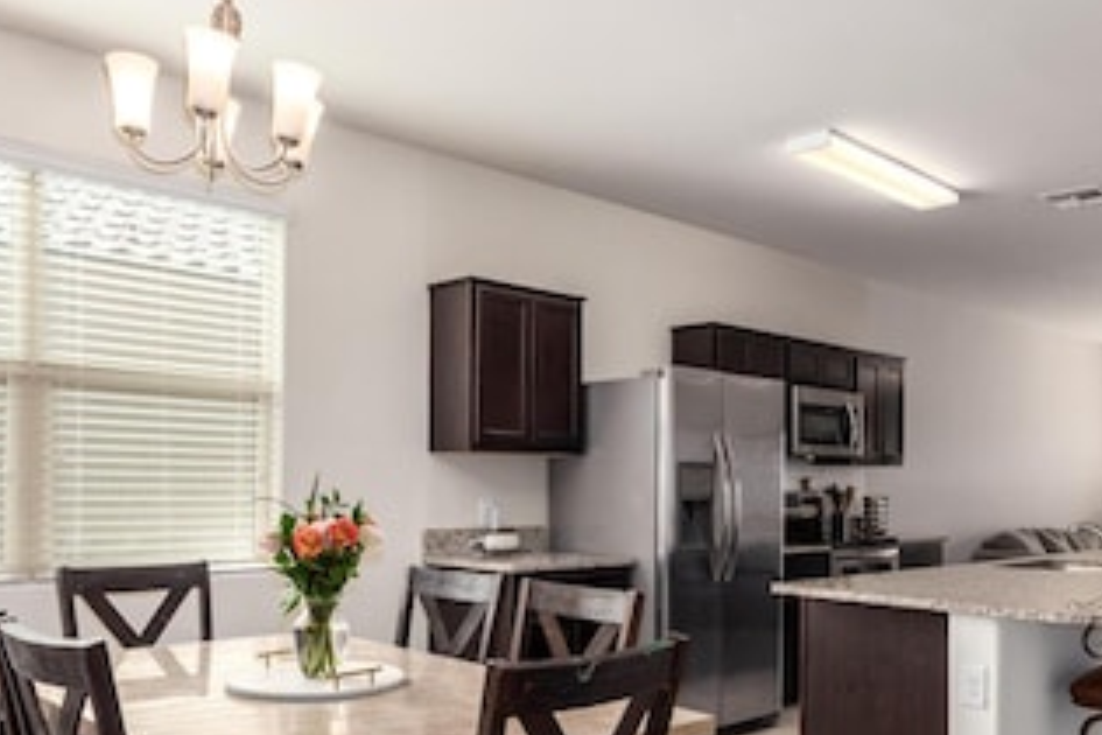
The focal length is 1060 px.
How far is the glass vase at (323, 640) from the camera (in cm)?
245.9
